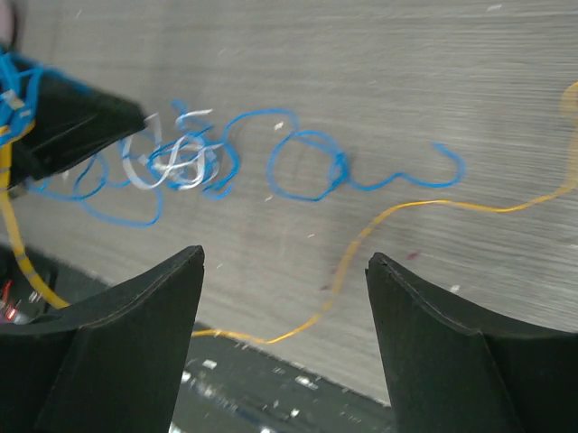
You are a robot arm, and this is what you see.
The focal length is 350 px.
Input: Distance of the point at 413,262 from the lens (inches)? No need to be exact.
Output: 10 inches.
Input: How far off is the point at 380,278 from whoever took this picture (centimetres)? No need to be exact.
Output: 13 centimetres.
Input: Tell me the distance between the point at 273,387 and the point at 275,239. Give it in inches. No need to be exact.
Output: 5 inches.
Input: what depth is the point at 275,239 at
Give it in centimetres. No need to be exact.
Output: 30 centimetres.
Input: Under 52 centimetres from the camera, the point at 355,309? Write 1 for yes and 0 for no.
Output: 1
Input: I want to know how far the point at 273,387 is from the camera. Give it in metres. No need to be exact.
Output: 0.29 metres.
